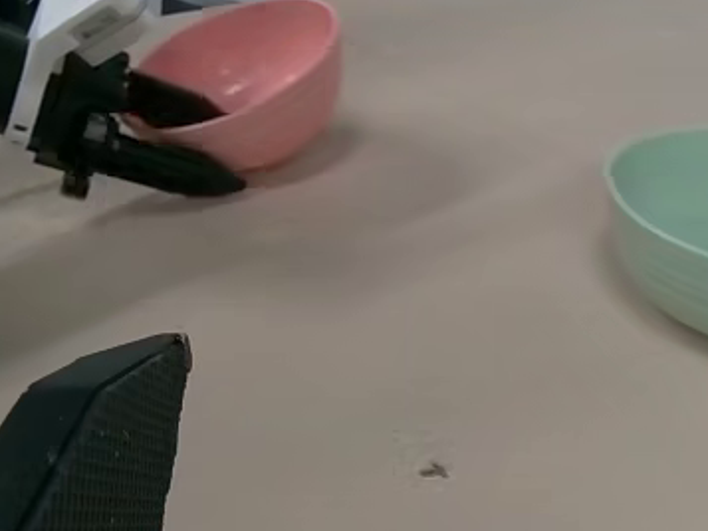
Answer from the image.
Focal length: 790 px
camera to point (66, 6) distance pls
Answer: 0.330 m
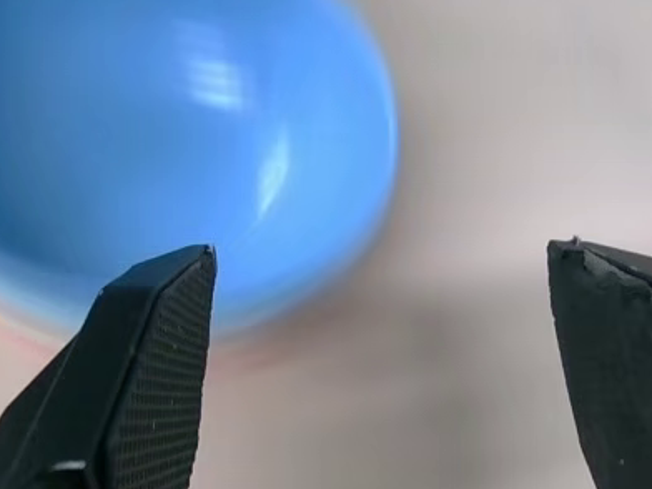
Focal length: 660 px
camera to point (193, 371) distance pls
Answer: 0.091 m
